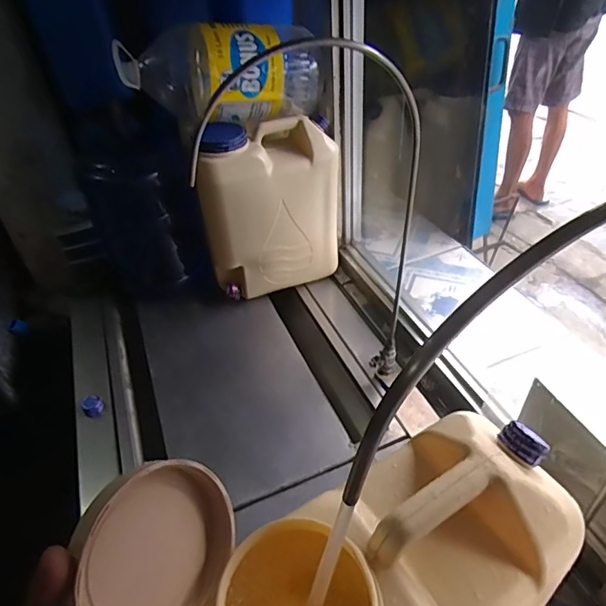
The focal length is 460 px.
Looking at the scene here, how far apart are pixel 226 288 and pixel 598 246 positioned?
5.875 ft

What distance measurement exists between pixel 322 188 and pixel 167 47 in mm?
494

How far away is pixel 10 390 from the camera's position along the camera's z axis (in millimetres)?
1260

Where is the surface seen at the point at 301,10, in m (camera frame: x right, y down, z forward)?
(-0.004, -0.758, 1.200)

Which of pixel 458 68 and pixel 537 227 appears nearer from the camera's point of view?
pixel 458 68

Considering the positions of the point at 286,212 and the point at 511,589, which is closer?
the point at 511,589

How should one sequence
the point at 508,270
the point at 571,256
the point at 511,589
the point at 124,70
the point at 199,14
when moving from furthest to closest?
the point at 571,256
the point at 199,14
the point at 124,70
the point at 511,589
the point at 508,270

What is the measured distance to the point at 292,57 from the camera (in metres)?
1.067

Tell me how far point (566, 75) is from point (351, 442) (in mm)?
2129

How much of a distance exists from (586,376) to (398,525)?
2.748 feet

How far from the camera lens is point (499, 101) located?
1.284m

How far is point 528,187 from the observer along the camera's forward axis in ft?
7.942

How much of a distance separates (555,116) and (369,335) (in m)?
1.823

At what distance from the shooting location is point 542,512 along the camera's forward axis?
14.98 inches

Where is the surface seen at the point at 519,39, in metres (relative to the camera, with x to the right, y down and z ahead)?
(0.918, -1.114, 1.964)

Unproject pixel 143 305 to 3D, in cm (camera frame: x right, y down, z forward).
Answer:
(-42.7, 0.6, 124.3)

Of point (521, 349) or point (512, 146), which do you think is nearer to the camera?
point (521, 349)

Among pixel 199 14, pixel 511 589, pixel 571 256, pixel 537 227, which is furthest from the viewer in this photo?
pixel 537 227

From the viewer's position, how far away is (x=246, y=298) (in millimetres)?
1259

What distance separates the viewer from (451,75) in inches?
48.91

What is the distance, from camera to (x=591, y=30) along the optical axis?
2.016m

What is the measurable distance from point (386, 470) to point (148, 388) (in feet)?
2.471

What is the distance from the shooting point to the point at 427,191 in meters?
1.430
